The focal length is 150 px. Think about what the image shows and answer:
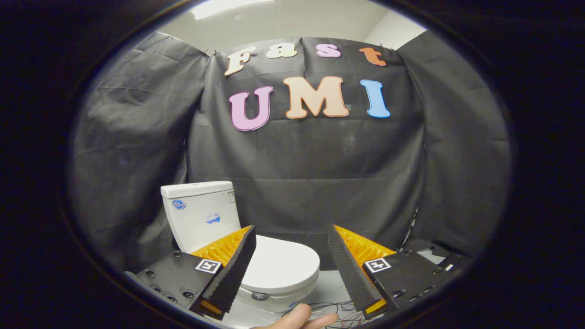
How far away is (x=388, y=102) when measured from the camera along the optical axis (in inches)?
27.56

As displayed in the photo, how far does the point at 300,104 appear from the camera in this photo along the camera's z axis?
0.737 m

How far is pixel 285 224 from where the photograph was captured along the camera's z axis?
32.09 inches

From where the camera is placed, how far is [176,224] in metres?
0.374

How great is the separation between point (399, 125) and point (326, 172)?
57.9 cm

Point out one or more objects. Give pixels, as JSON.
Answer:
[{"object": "toilet lid", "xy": [281, 265]}]

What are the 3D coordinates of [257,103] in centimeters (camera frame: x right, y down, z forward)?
(-22.8, -45.8, 78.4)

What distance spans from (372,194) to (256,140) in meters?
0.755

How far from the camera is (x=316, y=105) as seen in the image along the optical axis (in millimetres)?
729

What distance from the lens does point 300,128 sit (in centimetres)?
77.0

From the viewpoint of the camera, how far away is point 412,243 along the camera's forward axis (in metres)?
0.724

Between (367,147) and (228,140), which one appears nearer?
(367,147)

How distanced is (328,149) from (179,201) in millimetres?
742

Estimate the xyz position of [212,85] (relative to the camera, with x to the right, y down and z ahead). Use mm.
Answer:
(-630, -739, 821)

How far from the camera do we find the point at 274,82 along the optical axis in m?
0.740

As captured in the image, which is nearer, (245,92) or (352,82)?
(352,82)

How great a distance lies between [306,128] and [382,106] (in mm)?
497
